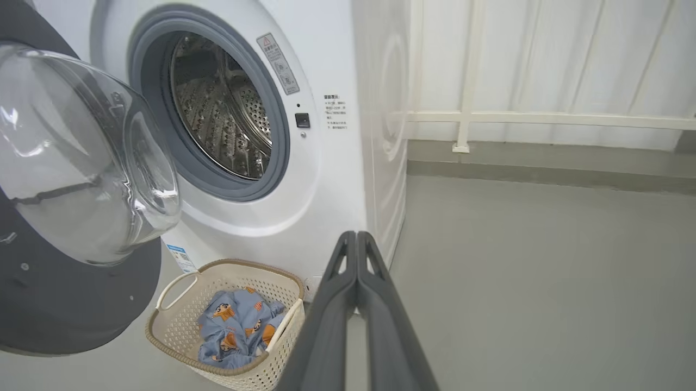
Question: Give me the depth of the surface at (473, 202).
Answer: approx. 94.8 cm

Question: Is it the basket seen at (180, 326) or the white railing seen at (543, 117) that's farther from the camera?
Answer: the white railing

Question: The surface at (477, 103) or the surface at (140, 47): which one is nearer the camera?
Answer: the surface at (140, 47)

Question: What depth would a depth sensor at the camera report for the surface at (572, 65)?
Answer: approx. 90.4 cm

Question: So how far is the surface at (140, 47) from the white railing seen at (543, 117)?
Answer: approx. 121.0 cm

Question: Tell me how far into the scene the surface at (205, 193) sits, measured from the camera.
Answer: approx. 56.8 cm

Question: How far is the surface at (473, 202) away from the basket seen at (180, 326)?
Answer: approx. 91.5 cm

